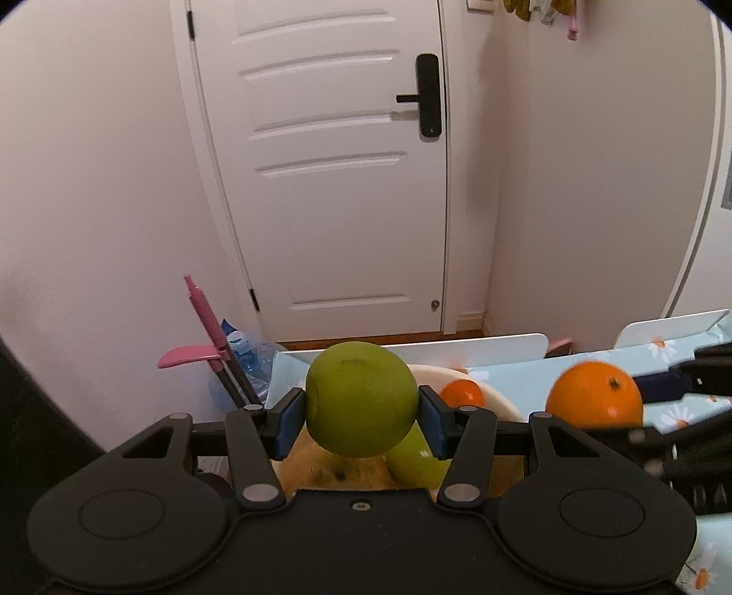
- If a spotlight sweeping sideways lit the green apple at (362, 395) first and then the big orange at (593, 395), which way was it moving, right or left?
- Right.
- Scanning the photo from its right edge to its left, does the centre come after or before the light blue daisy cloth at (524, 383)?
- After.
- Suppose the big orange at (593, 395) gets carried past the green apple to its far side. Would it go right or left across the image?
- Left.
